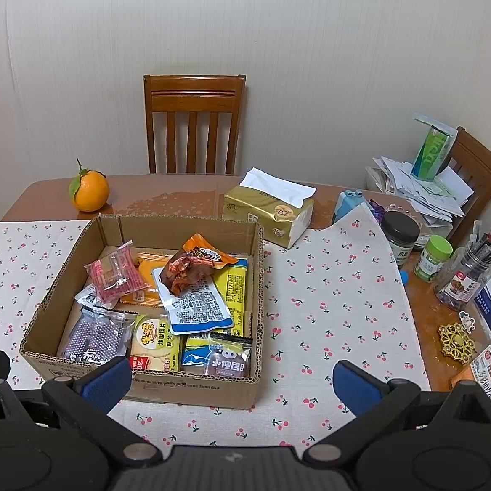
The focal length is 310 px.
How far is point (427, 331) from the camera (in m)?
0.42
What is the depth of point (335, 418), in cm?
32.7
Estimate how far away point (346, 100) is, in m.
1.06
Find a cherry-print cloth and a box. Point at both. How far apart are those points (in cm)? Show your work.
Cherry-print cloth: pixel (336, 301), depth ≈ 44.8 cm
Box: pixel (285, 223), depth ≈ 48.0 cm
Difference across the image ≈ 14.1 cm
Depth difference = 48.0 - 44.8 = 3.2 cm
Straight-line distance = sqrt(difference across the image^2 + depth difference^2) = sqrt(14.1^2 + 3.2^2) = 14.5 cm
